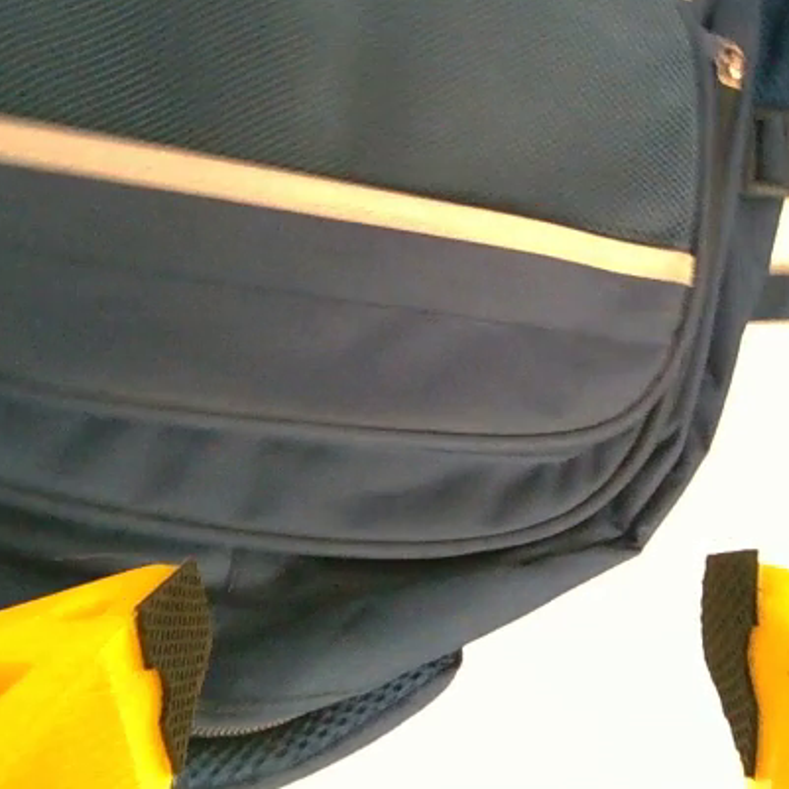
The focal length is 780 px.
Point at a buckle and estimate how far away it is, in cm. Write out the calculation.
Position in the image: (788, 160)
Opposite edges: (786, 113), (786, 197)
Size in the image = 197 − 113 = 84 px
Real size ≈ 3.2 cm
Distance = focal length × real size ÷ size in the image = 780 × 3.2 ÷ 84 = 29.7 cm
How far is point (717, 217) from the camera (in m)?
0.254
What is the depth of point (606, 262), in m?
0.221
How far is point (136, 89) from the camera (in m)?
0.181
